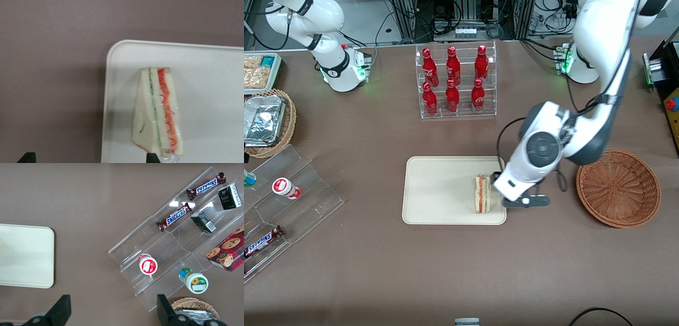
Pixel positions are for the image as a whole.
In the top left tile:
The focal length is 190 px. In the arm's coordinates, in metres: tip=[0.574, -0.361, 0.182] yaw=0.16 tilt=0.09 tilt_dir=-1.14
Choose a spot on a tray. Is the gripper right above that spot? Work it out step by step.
Tray: at (221, 122)
Spot straight below the gripper: (96, 98)
Error right in the picture ≈ 0.238 m
Error up in the picture ≈ -0.049 m
Picture right, in the arm's axes = (cos(yaw), sin(yaw)) = (cos(0.16), sin(0.16)) = (0.987, 0.159)
Picture up, in the arm's axes = (-sin(yaw), cos(yaw)) = (-0.159, 0.987)
Move = error right * picture right + error up * picture up = 0.238 * (0.987, 0.159) + (-0.049) * (-0.159, 0.987) = (0.243, -0.011) m
Goal = tip + move = (0.574, -0.361) + (0.243, -0.011) = (0.817, -0.372) m
Length of the move = sqrt(0.243^2 + (-0.011)^2) = 0.243 m
Lined up (within 0.02 m)? 0.243 >= 0.02, so no
